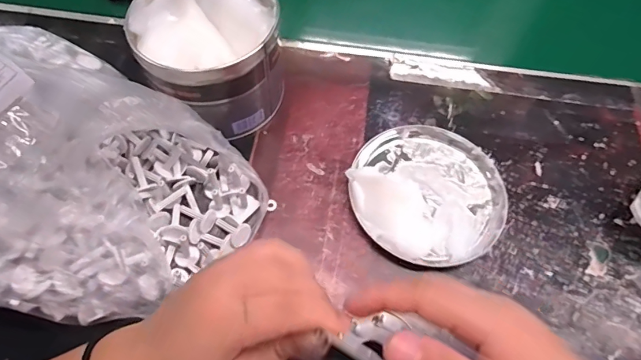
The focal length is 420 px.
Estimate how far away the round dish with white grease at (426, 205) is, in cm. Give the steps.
Edges: (348, 196), (507, 196)
Real size ≈ 13.6 cm
Size in the image = 507 - 348 = 159 px
Distance = focal length × real size / size in the image = 420 × 13.6 / 159 = 35.9 cm
